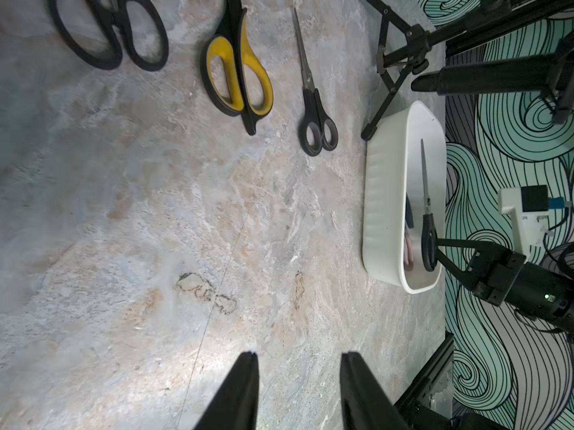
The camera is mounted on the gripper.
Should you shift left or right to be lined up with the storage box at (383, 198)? right
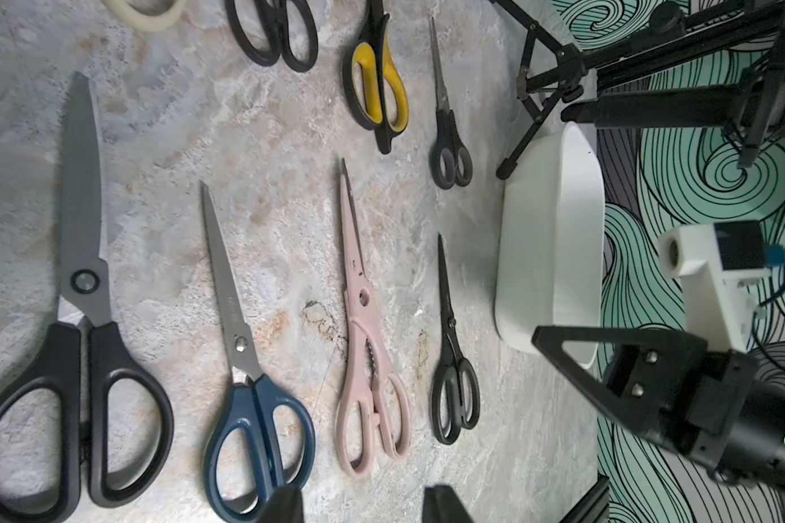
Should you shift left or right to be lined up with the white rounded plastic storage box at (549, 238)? right
